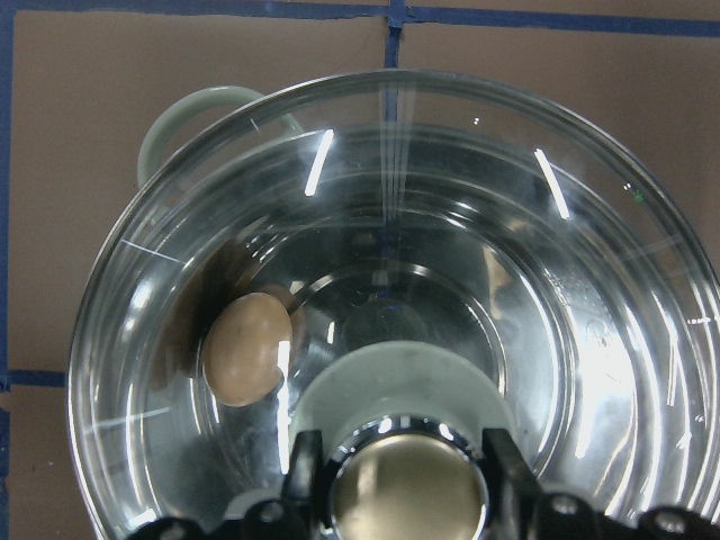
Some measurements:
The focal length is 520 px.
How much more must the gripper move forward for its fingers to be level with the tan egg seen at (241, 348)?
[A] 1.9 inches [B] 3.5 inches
[B] 3.5 inches

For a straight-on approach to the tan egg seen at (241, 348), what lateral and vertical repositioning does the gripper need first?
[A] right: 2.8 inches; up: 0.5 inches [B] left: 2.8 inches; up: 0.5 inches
[B] left: 2.8 inches; up: 0.5 inches

